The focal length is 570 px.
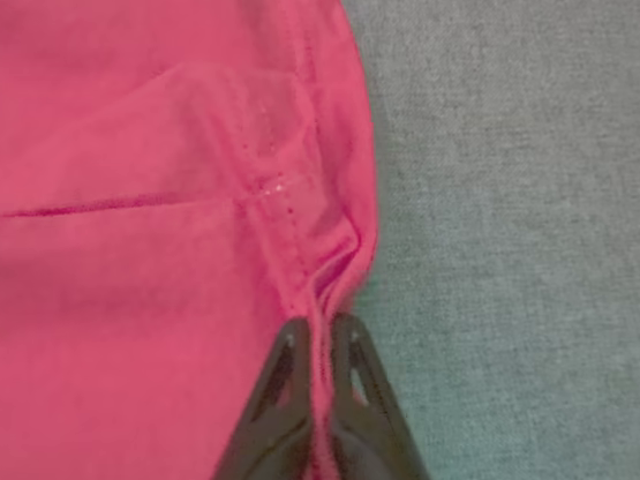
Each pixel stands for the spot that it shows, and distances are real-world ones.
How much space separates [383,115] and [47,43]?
0.091 metres

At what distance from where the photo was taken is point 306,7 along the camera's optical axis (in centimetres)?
16.5

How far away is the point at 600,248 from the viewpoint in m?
0.162

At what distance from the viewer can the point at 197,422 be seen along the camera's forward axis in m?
0.122

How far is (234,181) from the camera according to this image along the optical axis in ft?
0.435

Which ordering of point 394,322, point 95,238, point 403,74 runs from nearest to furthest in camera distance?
point 95,238 < point 394,322 < point 403,74

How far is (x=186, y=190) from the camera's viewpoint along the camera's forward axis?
0.132 m

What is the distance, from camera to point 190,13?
0.519 ft

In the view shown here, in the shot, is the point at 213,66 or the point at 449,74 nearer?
the point at 213,66

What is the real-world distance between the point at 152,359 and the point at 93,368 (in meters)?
0.013

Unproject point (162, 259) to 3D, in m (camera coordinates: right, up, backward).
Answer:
(-0.035, -0.004, -0.127)

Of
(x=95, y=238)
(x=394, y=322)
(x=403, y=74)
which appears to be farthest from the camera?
(x=403, y=74)

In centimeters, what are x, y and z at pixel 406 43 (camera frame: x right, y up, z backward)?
(2.6, 5.8, -17.4)

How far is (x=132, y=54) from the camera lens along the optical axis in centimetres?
15.3

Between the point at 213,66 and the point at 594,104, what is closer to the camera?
the point at 213,66

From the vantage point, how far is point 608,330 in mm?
155

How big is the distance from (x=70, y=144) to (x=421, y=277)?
0.094 meters

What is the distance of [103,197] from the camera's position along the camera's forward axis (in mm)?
131

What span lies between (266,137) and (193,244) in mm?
29

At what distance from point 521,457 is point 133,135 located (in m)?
0.126

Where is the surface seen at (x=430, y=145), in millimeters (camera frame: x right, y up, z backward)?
(32, 26, -165)

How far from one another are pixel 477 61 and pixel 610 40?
4.6cm

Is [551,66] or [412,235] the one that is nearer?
[412,235]
